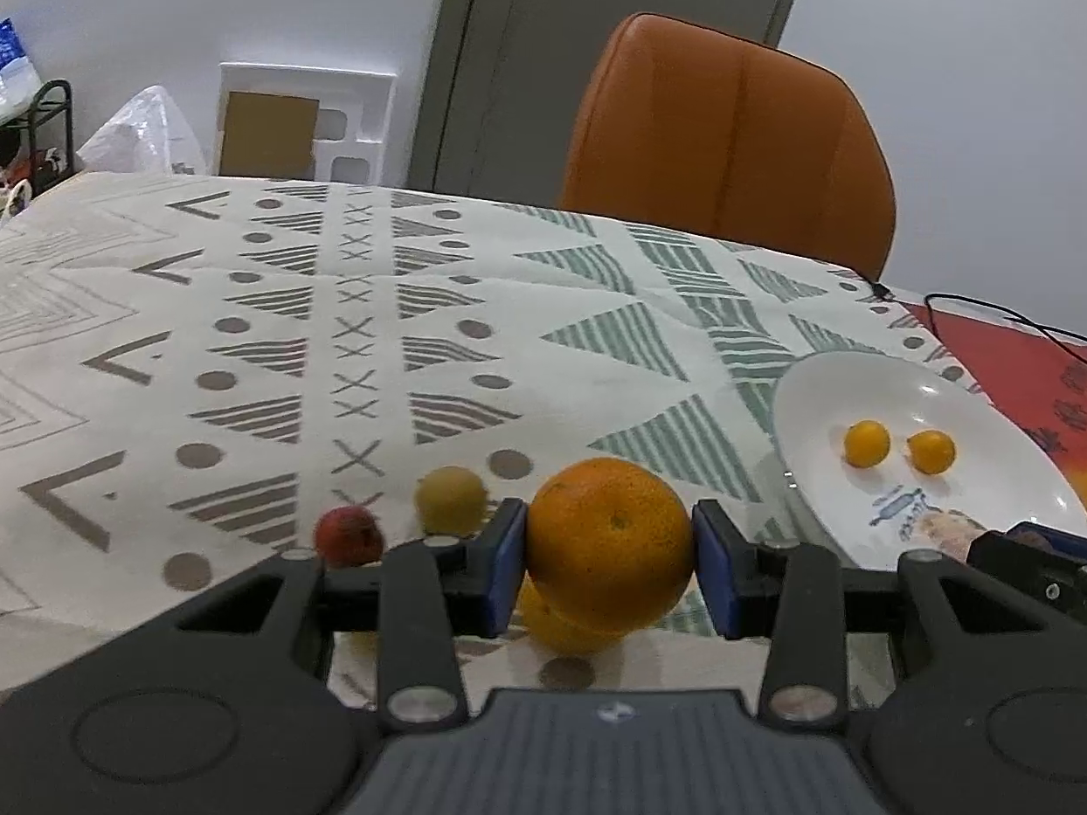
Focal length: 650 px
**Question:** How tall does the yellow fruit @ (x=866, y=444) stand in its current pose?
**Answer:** It's 2.1 cm tall.

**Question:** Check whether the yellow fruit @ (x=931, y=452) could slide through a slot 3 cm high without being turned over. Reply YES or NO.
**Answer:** YES

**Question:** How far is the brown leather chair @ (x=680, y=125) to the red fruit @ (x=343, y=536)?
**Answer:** About 64.1 cm.

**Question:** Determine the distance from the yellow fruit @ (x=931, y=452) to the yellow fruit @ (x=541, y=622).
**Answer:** My estimate is 24.2 cm.

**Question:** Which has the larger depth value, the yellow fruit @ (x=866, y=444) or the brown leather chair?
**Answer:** That would be the brown leather chair.

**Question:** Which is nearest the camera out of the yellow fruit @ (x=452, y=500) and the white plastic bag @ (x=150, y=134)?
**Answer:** That would be the yellow fruit.

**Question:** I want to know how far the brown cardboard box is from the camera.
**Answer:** Around 136.9 cm.

